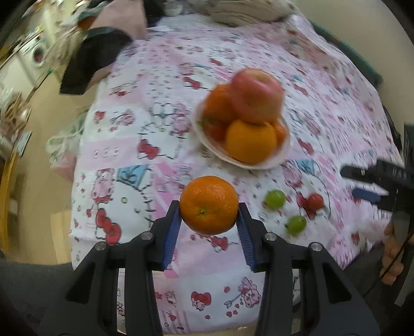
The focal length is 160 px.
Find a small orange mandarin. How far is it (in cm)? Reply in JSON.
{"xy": [209, 204], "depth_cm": 10.1}
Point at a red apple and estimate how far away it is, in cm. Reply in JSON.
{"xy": [256, 95], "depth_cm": 17.2}
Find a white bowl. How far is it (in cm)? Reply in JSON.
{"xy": [281, 154], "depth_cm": 26.7}
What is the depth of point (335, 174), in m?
0.275
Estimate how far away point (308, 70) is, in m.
0.493
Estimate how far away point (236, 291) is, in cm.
16.4
